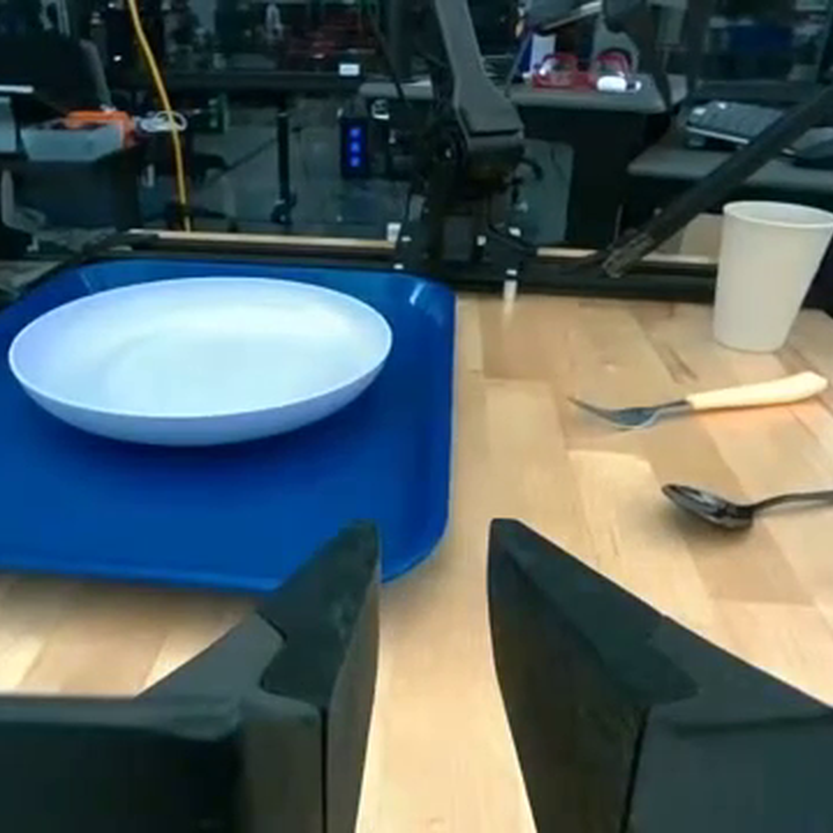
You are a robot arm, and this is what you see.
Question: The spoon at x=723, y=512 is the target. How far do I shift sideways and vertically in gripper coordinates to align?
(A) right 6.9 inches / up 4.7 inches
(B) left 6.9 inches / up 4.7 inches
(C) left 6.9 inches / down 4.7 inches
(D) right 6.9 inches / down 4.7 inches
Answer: (D) right 6.9 inches / down 4.7 inches

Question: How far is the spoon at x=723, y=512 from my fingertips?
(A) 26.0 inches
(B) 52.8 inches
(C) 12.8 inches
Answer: (C) 12.8 inches

